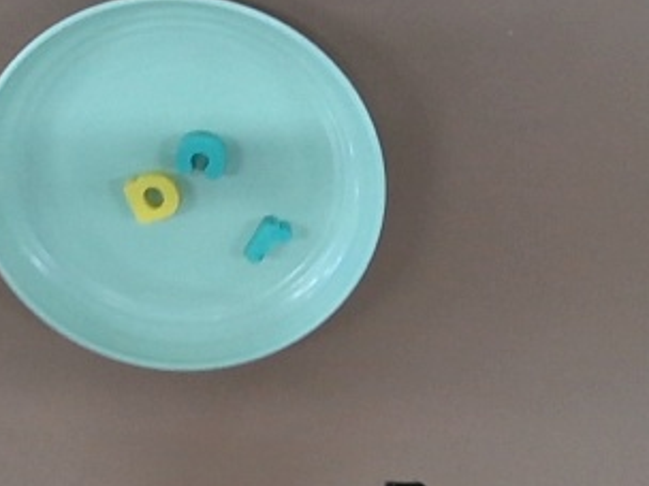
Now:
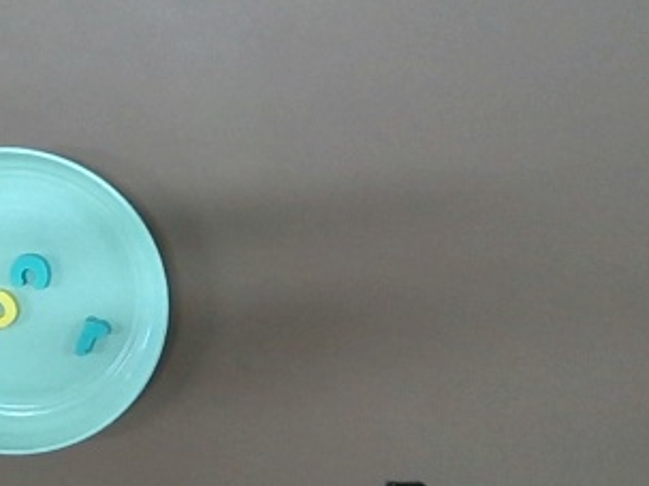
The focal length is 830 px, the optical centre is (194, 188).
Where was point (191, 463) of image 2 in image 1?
[367, 387]
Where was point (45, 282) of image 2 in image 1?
[219, 169]
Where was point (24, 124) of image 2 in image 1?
out of view
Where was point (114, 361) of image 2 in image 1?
[296, 269]
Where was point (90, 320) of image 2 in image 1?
[270, 220]
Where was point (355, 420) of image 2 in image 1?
[577, 360]
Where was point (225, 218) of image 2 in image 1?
[468, 106]
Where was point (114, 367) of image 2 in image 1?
[295, 277]
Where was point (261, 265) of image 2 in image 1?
[503, 170]
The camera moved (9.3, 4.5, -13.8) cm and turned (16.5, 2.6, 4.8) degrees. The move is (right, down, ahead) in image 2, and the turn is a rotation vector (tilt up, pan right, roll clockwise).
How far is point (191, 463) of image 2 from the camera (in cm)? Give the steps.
Match in image 1: (367, 387)
Lens distortion: small
Without the rotation = (367, 387) rotated by (-16.5, -2.6, -4.8) degrees = (374, 647)
Shift in y = 647 - 463 = 184 px
Pixels from centre = 647 - 188 = 459 px
Depth = (focal length · move down - pixels from centre · move ahead) / shift = (830 · 4.5 - 459 · (-13.8)) / 184 = (3735 - (-6334.2)) / 184 = 10069.2 / 184 = 54.7 cm
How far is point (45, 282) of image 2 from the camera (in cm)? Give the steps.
Match in image 1: (219, 169)
Lens distortion: small
Without the rotation = (219, 169) rotated by (-16.5, -2.6, -4.8) degrees = (190, 413)
Shift in x = 190 - 45 = 145 px
Pixels from centre = 190 - 194 = -4 px
Depth = (focal length · move right - pixels from centre · move ahead) / shift = (830 · 9.3 - (-4) · (-13.8)) / 145 = (7719 - 55.2) / 145 = 7663.8 / 145 = 52.9 cm
